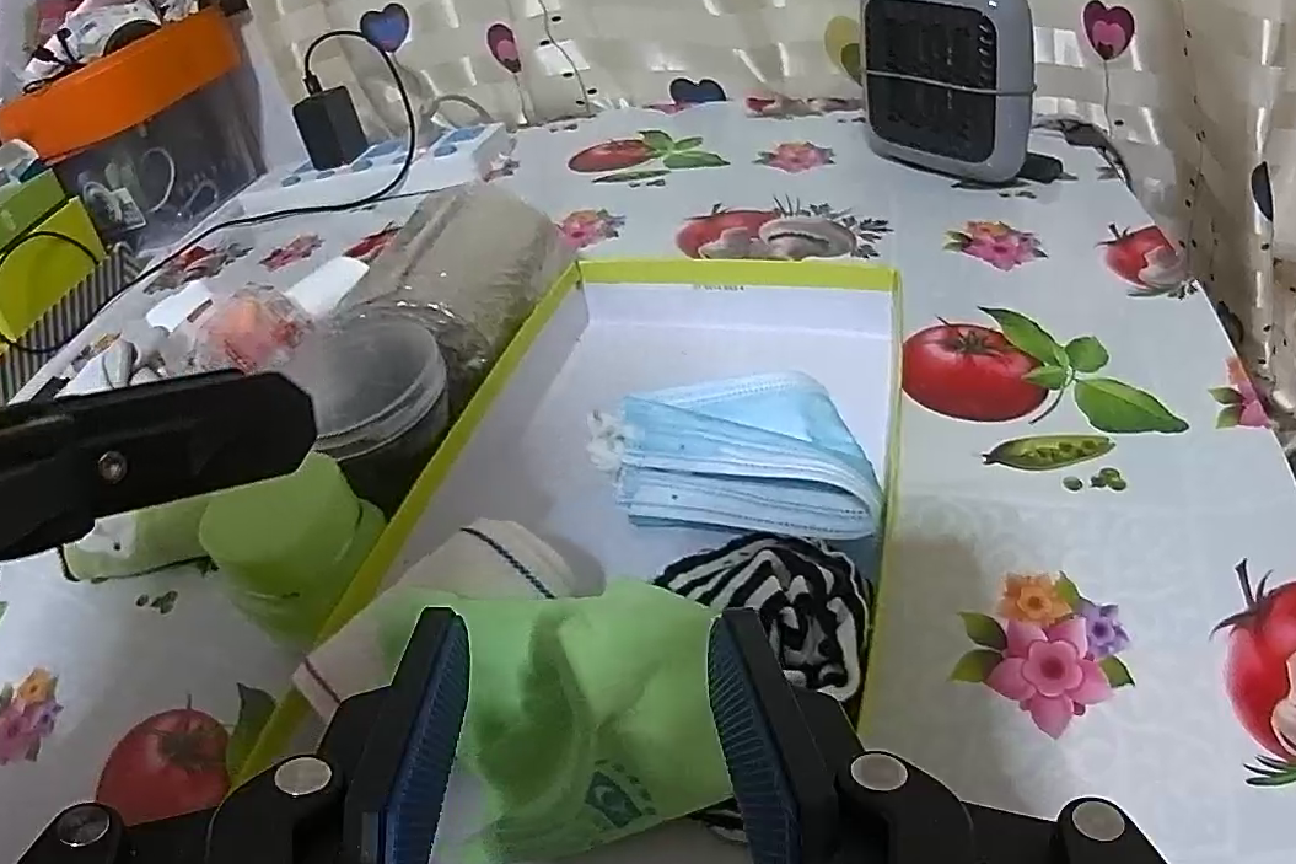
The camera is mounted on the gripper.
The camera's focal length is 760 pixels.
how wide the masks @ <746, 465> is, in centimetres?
8.8 cm, roughly.
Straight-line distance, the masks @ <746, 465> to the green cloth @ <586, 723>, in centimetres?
Estimated: 9.3 cm.
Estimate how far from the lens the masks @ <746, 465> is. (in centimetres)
Roughly 21.6 cm from the viewpoint.
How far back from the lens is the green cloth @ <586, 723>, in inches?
I'd estimate 6.1 in.
